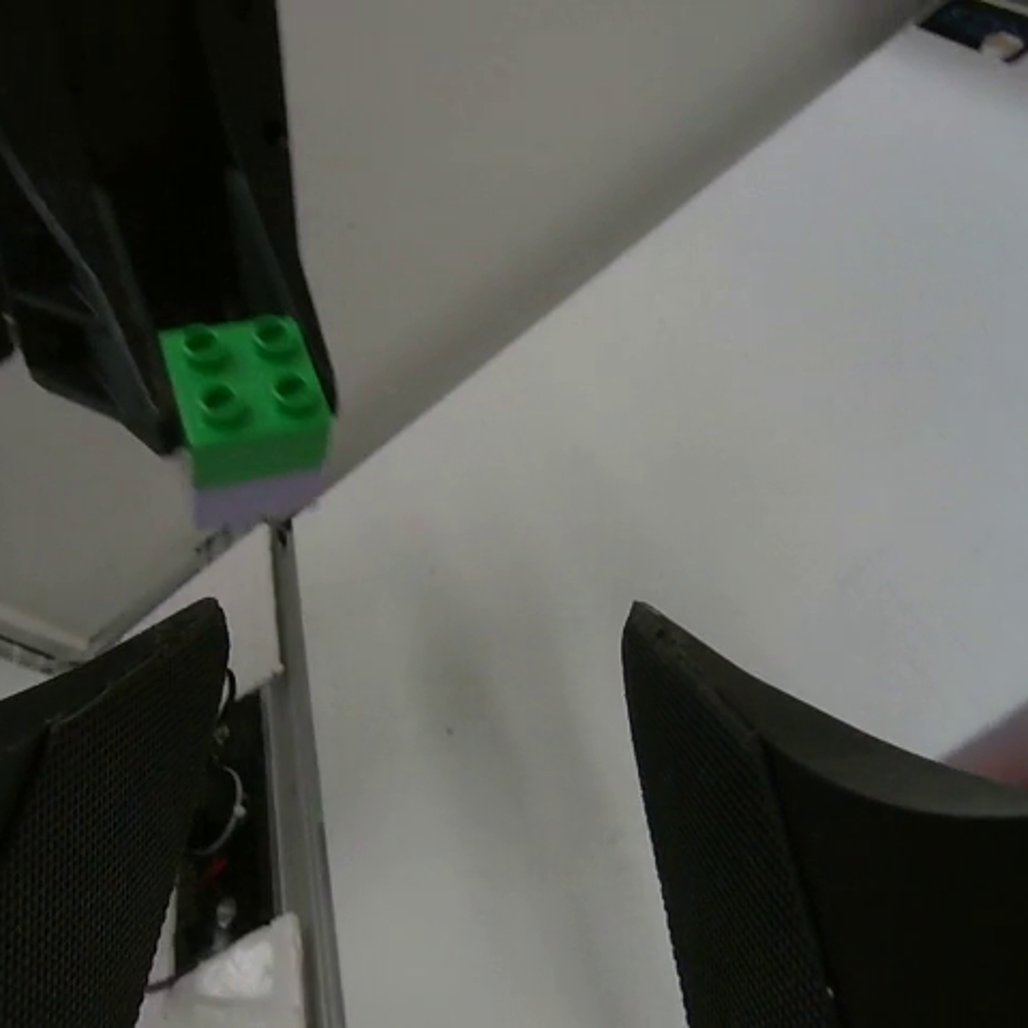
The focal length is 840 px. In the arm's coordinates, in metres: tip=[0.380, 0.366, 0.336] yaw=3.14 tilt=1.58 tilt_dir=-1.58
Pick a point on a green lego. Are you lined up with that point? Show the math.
Green lego: pixel (247, 386)
Where the gripper would land if lowered straight down: (901, 959)
Gap right in the picture ~ -0.032 m
Gap up in the picture ~ 0.061 m
Picture right, in the arm's axes = (cos(yaw), sin(yaw)) = (cos(3.14), sin(3.14)) = (-1.000, 0.002)
Picture up, in the arm's axes = (-sin(yaw), cos(yaw)) = (-0.002, -1.000)
Move = gap right * picture right + gap up * picture up = -0.032 * (-1.000, 0.002) + 0.061 * (-0.002, -1.000) = (0.032, -0.061) m
New position = tip + move = (0.380, 0.366) + (0.032, -0.061) = (0.412, 0.305) m
Length of the move = sqrt(0.032**2 + (-0.061)**2) = 0.069 m
Lined up (within 0.02 m)? 0.069 >= 0.02, so no
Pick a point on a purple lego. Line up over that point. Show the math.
Purple lego: pixel (240, 504)
Where the gripper would land if lowered straight down: (901, 959)
Gap right in the picture ~ -0.053 m
Gap up in the picture ~ 0.050 m
Picture right, in the arm's axes = (cos(yaw), sin(yaw)) = (cos(3.14), sin(3.14)) = (-1.000, 0.002)
Picture up, in the arm's axes = (-sin(yaw), cos(yaw)) = (-0.002, -1.000)
Move = gap right * picture right + gap up * picture up = -0.053 * (-1.000, 0.002) + 0.050 * (-0.002, -1.000) = (0.053, -0.050) m
New position = tip + move = (0.380, 0.366) + (0.053, -0.050) = (0.433, 0.316) m
Length of the move = sqrt(0.053**2 + (-0.050)**2) = 0.073 m
Lined up to begin with (within 0.02 m)? 0.073 >= 0.02, so no
